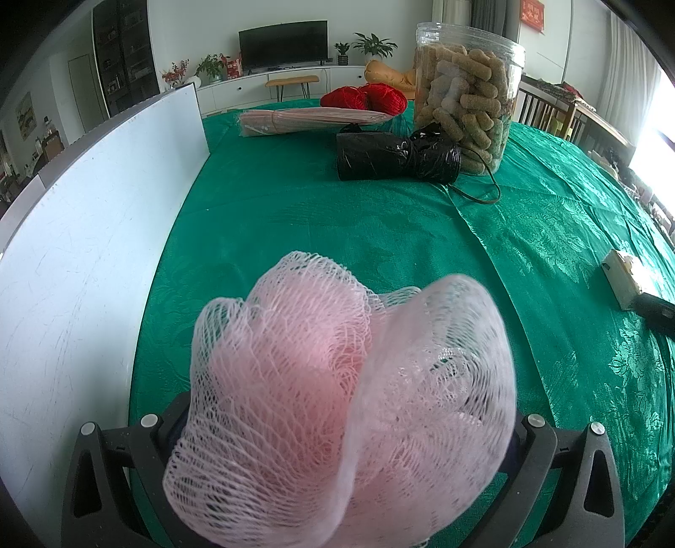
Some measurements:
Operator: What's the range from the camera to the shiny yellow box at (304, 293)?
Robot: Can't see any shiny yellow box
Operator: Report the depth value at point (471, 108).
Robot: About 177 millimeters
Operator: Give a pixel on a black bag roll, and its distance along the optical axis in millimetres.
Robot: (397, 158), 190 millimeters
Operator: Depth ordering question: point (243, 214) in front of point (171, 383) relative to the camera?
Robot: No
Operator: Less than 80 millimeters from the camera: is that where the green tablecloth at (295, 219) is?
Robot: No
